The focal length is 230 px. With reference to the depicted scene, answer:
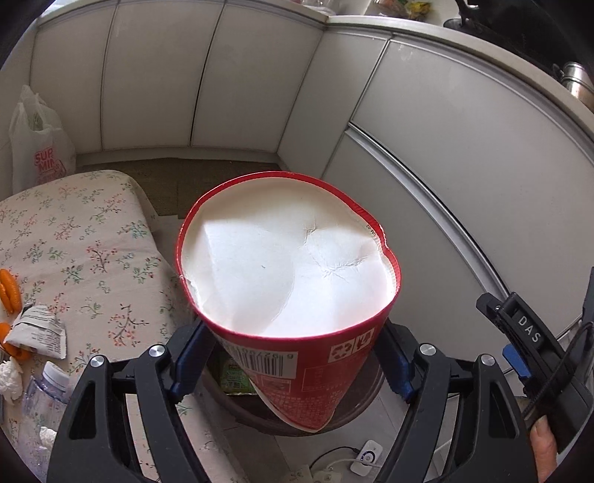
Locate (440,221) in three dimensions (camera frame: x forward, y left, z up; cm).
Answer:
(38.4, -29.1, 4.8)

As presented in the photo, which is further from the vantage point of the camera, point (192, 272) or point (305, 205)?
point (305, 205)

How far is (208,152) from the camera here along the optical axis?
90.7cm

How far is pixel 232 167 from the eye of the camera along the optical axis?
95.5 centimetres

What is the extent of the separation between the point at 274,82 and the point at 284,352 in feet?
3.19

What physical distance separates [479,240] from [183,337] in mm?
445

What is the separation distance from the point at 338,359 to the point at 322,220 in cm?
6.2

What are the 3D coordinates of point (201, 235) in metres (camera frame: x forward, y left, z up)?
(0.093, 0.039, 0.005)

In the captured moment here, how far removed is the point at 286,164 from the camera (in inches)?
37.61

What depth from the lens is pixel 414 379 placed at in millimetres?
61

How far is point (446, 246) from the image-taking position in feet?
1.23

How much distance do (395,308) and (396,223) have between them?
0.657 ft

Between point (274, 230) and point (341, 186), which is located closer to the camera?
point (274, 230)

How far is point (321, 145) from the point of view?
719 millimetres

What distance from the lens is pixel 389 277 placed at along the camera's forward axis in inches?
3.31

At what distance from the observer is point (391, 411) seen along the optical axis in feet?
1.50

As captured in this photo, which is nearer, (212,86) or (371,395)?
(371,395)
